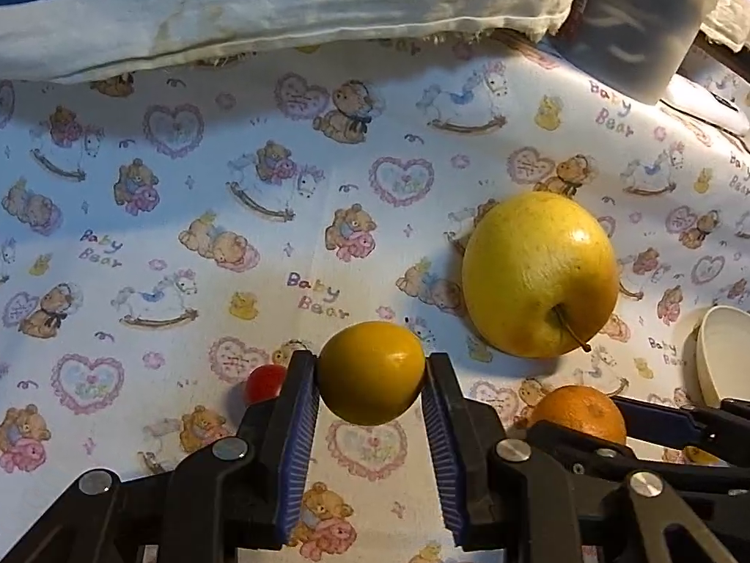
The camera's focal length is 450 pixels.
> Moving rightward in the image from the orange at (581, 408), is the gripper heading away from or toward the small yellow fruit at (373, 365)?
away from
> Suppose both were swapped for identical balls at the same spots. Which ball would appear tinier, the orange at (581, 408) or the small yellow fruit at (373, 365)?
the orange
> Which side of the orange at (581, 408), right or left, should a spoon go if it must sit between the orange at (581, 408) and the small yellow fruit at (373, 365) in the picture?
left
